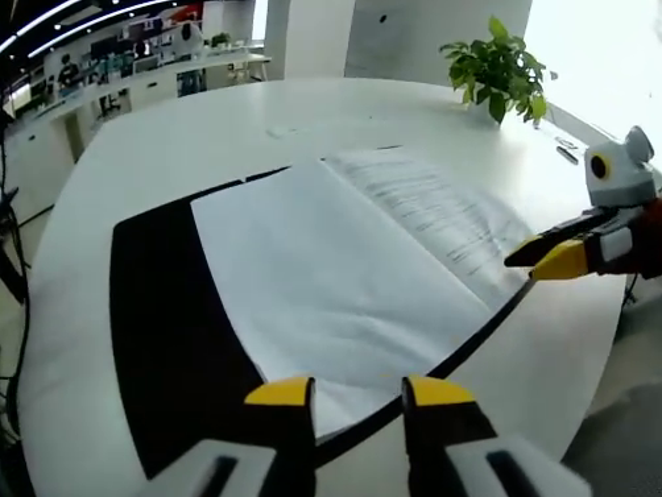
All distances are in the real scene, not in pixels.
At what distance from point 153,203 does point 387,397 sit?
34.1cm

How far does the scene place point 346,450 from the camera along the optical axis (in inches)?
5.43

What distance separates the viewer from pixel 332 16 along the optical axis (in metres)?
2.09

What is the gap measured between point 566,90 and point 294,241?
2578mm

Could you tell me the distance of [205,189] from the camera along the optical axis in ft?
1.08

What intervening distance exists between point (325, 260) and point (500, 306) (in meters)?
0.16

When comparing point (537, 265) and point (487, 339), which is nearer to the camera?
point (537, 265)

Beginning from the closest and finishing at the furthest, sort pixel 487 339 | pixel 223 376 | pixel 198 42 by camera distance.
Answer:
pixel 223 376 → pixel 487 339 → pixel 198 42

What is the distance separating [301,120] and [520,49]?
0.76m

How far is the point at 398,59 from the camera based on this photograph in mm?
2528

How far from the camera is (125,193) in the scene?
32.4 cm

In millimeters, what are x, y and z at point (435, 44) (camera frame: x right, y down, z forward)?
(992, -2080, 2098)

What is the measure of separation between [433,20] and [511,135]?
7.807 ft

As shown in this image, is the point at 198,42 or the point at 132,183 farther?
the point at 198,42

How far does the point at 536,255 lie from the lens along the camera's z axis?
0.686 ft

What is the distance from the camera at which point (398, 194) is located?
32.5 centimetres

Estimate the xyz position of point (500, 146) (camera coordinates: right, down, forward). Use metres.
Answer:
(0.421, -0.261, 0.573)

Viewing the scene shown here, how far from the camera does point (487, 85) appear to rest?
2.138ft

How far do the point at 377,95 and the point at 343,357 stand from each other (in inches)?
33.67

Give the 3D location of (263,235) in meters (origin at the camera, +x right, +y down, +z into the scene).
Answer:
(-0.067, -0.013, 0.268)

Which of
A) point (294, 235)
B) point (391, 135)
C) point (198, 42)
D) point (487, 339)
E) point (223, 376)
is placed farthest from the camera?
point (198, 42)

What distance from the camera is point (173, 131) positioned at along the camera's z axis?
0.50m

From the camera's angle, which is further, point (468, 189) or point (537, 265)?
point (468, 189)
